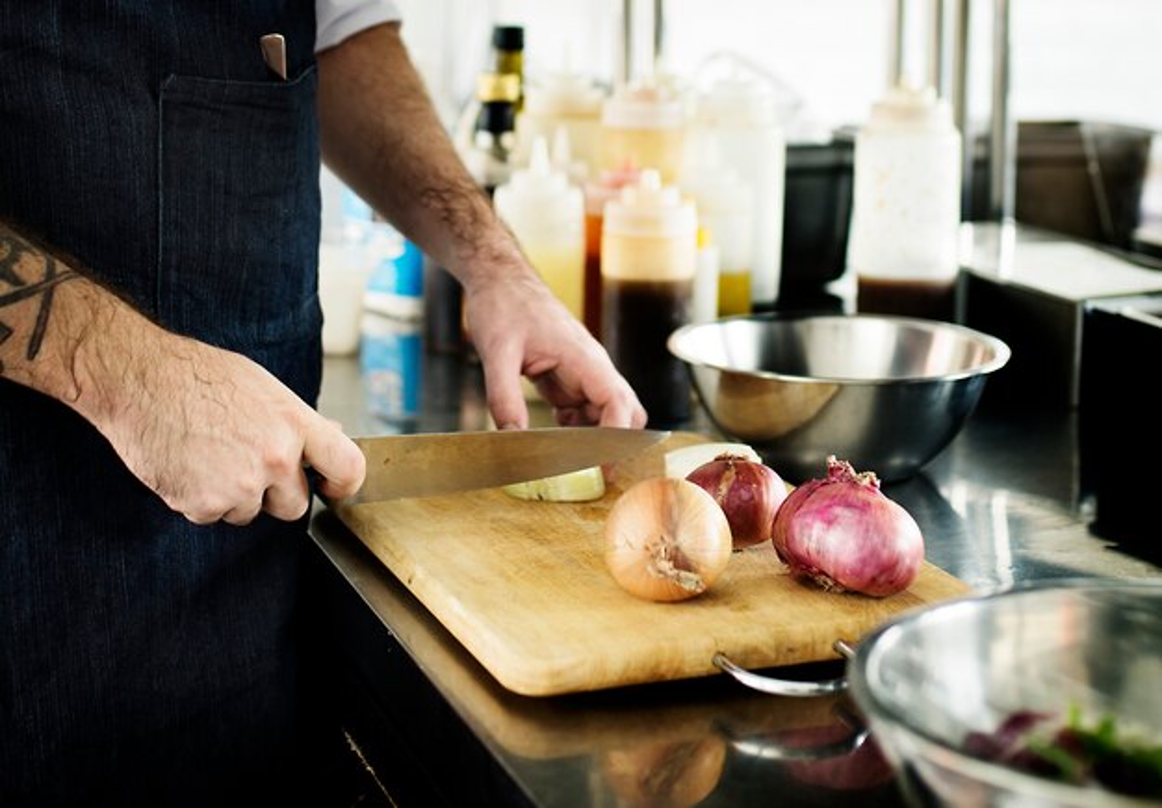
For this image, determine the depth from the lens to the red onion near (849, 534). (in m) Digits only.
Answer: 1.38
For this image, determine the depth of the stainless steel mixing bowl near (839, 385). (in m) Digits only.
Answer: 1.62
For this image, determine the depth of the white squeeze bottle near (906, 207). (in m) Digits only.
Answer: 1.92
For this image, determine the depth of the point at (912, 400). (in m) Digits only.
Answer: 1.63
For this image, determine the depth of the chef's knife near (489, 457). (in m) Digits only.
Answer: 1.57
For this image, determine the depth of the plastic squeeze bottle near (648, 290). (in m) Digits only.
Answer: 1.86
